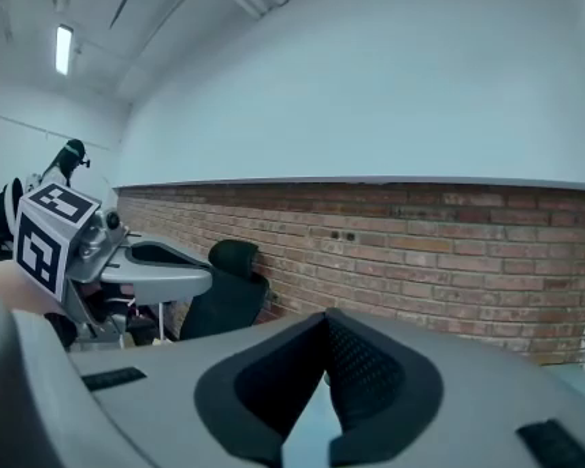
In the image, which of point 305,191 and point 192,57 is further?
point 192,57

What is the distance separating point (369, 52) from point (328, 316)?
980 millimetres

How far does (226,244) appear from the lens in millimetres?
1129

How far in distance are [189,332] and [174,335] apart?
3.076 feet

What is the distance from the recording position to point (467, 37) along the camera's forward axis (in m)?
0.365

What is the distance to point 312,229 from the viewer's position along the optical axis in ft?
3.021

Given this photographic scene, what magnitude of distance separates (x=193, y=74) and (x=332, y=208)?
6.745 feet

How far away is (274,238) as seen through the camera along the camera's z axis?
1.059 meters

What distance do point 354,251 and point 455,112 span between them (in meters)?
0.625

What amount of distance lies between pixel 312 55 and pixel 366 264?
1031 millimetres

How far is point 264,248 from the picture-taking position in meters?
1.099

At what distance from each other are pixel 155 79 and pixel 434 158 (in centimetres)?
440.7

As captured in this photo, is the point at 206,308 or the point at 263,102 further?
the point at 206,308

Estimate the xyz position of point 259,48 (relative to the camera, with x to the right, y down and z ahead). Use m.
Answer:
(-0.276, -1.216, 1.053)

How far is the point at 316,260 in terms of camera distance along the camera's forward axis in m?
0.909

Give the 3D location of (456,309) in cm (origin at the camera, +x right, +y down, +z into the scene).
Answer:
(55.1, 28.5, 56.6)

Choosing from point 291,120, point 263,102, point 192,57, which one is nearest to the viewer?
point 291,120

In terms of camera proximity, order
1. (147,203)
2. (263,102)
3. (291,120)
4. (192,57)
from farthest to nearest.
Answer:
(147,203)
(192,57)
(263,102)
(291,120)

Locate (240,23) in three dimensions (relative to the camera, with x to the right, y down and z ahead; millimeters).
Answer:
(-557, -1808, 1265)

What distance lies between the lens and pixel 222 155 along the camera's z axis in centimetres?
115.4

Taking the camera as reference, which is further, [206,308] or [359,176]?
[206,308]

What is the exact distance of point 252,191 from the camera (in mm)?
1168

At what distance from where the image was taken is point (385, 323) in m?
0.092
